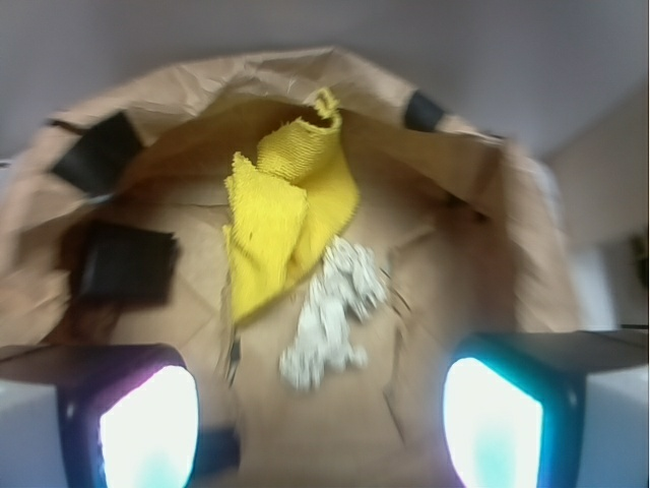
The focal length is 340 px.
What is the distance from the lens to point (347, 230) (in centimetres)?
22.5

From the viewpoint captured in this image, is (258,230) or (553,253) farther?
(258,230)

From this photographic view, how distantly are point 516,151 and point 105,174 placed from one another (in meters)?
0.18

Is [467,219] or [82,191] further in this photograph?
[467,219]

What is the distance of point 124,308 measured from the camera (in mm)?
201

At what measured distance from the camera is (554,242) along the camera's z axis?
13.2 cm

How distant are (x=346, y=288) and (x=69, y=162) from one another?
0.15 m

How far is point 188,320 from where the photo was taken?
0.20m

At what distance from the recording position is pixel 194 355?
199mm

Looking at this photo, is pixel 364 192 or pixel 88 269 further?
pixel 364 192

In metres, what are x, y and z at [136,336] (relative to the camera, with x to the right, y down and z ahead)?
(-0.104, 0.053, 0.199)

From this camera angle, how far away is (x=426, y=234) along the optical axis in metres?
0.23

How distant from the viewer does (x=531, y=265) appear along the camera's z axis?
0.423 feet

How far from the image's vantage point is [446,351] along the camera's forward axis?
0.21m

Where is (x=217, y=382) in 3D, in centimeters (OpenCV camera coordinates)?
(-5.4, 8.0, 19.7)

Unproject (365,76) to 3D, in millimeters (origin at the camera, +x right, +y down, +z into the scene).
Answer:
(28, -86, 164)

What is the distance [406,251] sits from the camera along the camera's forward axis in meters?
0.23

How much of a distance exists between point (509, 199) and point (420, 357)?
0.12 metres

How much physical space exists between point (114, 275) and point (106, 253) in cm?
1.2

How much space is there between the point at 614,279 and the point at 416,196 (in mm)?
168

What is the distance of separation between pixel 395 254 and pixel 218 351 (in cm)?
12.9
